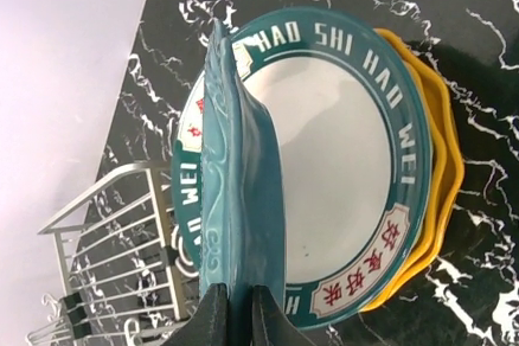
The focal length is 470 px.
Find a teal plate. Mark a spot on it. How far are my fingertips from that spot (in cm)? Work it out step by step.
Where the fingertips would meet: at (239, 294), depth ≈ 14.9 cm
Teal plate: at (337, 89), depth ≈ 27.5 cm
Forward = object depth - fingertip depth = 27.5 - 14.9 = 12.6 cm
Right of the fingertips ≈ 5.6 cm
Down from the fingertips ≈ -10.5 cm
Distance = sqrt(forward^2 + right^2 + down^2) = sqrt(12.6^2 + 5.6^2 + (-10.5)^2) = 17.3 cm
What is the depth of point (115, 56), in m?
0.573
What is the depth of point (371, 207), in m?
0.267
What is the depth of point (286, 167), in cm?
30.9
